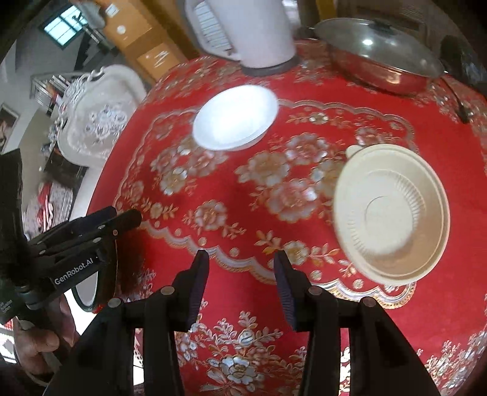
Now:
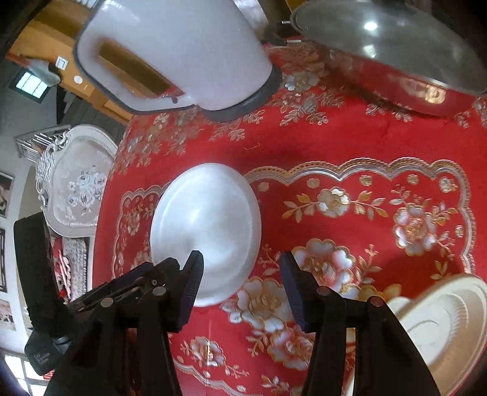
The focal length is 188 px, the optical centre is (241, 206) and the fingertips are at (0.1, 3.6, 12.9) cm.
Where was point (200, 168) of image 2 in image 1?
[244, 86]
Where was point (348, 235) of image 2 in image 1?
[325, 134]
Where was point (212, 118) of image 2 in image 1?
[248, 73]
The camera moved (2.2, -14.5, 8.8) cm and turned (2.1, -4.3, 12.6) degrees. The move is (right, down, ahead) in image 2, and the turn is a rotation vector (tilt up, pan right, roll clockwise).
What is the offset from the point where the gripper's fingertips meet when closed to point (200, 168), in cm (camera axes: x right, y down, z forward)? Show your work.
Same point in image 1: (244, 86)
Lens distortion: too large to triangulate
Depth by eye ≈ 17.6 cm
Right of the camera ≈ -3.9 cm
Down from the camera ≈ -3.7 cm
Offset = (right, down, depth) - fingertips = (-3.9, -3.7, 17.6) - (0.1, 3.6, 12.9) = (-4.0, -7.3, 4.7) cm
Would the fingertips close on that exact spot? no
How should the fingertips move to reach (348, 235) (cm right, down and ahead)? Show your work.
Same point in image 1: (325, 134)
Lens distortion: too large to triangulate
Depth by eye ≈ 14.0 cm
Right of the camera ≈ 9.0 cm
Down from the camera ≈ 2.5 cm
Offset = (right, down, depth) - fingertips = (9.0, 2.5, 14.0) - (0.1, 3.6, 12.9) = (8.9, -1.1, 1.1) cm
Would the fingertips close on that exact spot? no
